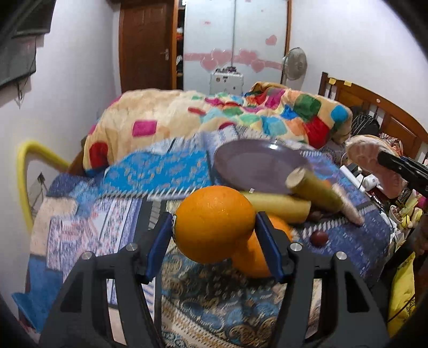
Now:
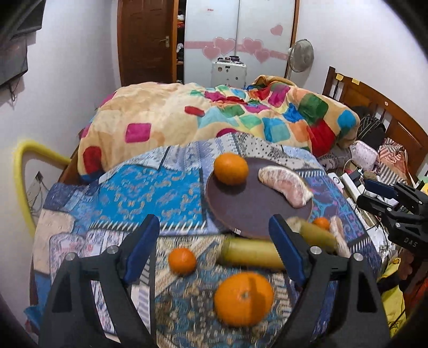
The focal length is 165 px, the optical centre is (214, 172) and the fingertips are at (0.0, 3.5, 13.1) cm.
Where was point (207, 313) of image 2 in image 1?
[222, 270]
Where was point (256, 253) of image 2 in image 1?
[268, 202]
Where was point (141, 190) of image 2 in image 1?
[151, 164]
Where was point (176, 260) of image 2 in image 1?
[187, 211]
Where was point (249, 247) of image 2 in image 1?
[261, 199]
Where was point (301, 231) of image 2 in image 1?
[305, 181]
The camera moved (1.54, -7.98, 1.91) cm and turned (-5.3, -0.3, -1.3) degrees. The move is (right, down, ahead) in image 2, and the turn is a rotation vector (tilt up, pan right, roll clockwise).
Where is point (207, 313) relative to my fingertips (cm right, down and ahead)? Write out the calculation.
Same point in image 1: (222, 270)
Lens distortion: too large to triangulate
Depth ≈ 14.7 cm
Right of the camera ≈ -0.8 cm
Down from the camera ≈ 17.2 cm
Offset = (right, down, depth) − fingertips = (-0.8, 17.2, 14.7) − (0.0, 3.5, 13.1) = (-0.8, 13.7, 1.6) cm
Is that point where the fingertips would close? no
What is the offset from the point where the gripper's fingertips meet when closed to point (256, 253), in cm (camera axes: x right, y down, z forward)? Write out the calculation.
Same point in image 1: (268, 202)
Lens distortion: too large to triangulate
Depth ≈ 18.4 cm
Right of the camera ≈ 5.2 cm
Down from the camera ≈ 10.1 cm
Offset = (right, down, depth) − fingertips = (5.2, 10.1, 18.4) − (0.0, 3.5, 13.1) = (5.2, 6.6, 5.3) cm
Is that point where the fingertips would close? no
